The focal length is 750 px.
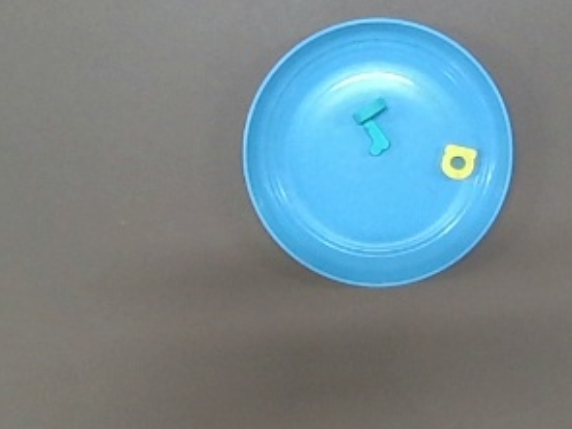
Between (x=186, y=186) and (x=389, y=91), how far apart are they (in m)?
0.173

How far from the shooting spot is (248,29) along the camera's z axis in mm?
563

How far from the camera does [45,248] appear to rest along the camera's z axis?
611 millimetres

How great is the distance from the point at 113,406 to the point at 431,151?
331 millimetres

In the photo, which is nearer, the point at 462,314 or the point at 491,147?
the point at 491,147

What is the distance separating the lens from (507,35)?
0.543 m

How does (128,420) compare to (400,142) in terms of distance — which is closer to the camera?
(400,142)

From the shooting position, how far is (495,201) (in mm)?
543

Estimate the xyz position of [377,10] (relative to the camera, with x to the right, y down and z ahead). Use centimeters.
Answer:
(6.9, -15.2, 55.0)

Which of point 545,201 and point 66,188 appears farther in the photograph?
point 66,188

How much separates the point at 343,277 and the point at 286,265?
0.050 metres

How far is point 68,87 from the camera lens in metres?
0.585

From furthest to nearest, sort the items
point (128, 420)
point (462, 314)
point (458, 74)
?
point (128, 420) > point (462, 314) > point (458, 74)

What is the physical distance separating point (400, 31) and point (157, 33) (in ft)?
0.605

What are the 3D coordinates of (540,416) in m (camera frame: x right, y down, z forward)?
(0.204, 0.162, 0.594)

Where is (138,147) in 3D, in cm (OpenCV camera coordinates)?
(-11.4, -5.2, 58.8)

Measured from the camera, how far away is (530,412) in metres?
0.594

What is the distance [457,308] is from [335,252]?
10.7cm

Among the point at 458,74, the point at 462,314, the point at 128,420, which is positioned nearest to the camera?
the point at 458,74

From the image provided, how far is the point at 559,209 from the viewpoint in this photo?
0.563 metres

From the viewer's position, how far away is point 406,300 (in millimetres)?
588

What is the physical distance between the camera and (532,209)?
0.565 m

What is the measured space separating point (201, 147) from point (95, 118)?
8.5 centimetres
